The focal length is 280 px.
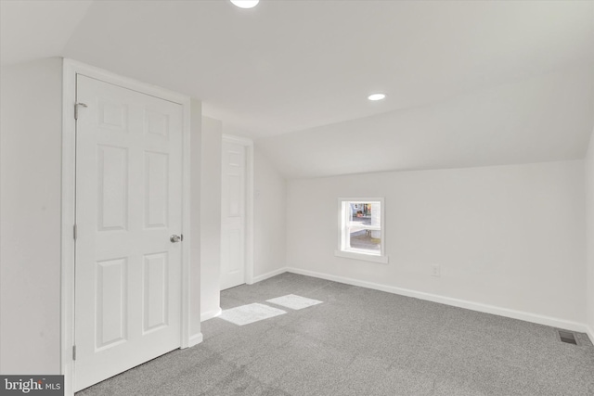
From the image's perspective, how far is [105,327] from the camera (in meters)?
1.95

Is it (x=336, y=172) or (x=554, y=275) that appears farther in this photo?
(x=336, y=172)

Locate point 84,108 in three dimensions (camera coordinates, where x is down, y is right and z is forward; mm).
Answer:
(-590, -1389, 1866)

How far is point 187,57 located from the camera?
178cm

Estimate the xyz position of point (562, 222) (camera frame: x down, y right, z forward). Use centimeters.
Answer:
(24, 260, 278)

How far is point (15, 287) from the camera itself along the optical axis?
1641 millimetres

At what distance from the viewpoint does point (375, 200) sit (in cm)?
398

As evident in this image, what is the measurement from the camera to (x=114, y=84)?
2010mm

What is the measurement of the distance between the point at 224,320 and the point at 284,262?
2.02 metres

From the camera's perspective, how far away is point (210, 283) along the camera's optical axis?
3.04 m

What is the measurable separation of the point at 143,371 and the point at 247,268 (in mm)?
2169

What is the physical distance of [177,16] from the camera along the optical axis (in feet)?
4.52

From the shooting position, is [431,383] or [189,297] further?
[189,297]

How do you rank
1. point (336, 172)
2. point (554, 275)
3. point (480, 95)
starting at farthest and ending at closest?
point (336, 172) → point (554, 275) → point (480, 95)

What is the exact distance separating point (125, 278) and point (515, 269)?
12.1ft

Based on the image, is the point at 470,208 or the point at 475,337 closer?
the point at 475,337

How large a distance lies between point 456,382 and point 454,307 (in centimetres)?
154

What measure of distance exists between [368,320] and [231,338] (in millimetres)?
1375

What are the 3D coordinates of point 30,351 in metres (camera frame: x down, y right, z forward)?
(0.91, -1.57, 1.67)

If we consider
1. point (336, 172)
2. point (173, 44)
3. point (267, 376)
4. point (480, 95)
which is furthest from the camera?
point (336, 172)

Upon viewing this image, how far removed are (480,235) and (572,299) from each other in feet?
3.04

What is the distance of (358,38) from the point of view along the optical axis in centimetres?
156

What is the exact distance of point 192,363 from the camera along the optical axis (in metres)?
2.15
